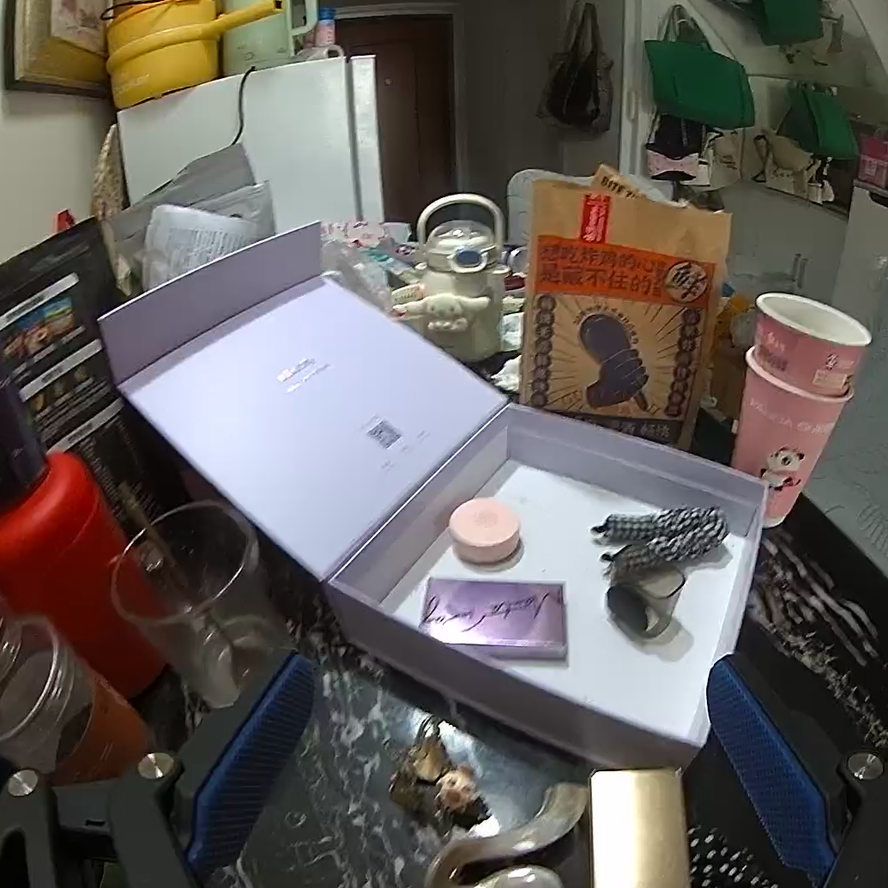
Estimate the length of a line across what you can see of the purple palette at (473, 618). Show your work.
True size ≈ 9.1 cm
Edge pixels: (420, 616), (566, 623)
Size in pixels = √((566 − 420)² + (623 − 616)²) = 146 px
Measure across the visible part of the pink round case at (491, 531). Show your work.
True size ≈ 4.9 cm
Edge pixels: (450, 534), (520, 530)
Size in pixels = √((520 − 450)² + (534 − 530)²) = 70 px
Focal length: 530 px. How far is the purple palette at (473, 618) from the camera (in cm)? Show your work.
Depth = focal length × true size / size in pixels = 530 × 9.1 / 146 = 33.0 cm
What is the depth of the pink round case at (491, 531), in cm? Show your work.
Depth = focal length × true size / size in pixels = 530 × 4.9 / 70 = 37.1 cm
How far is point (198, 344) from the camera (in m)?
0.344
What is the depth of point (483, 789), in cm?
25.6
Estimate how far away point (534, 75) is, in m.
2.091
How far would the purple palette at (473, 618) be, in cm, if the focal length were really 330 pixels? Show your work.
Depth = focal length × true size / size in pixels = 330 × 9.1 / 146 = 20.6 cm
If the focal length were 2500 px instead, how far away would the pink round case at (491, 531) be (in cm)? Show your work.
Depth = focal length × true size / size in pixels = 2500 × 4.9 / 70 = 175.0 cm
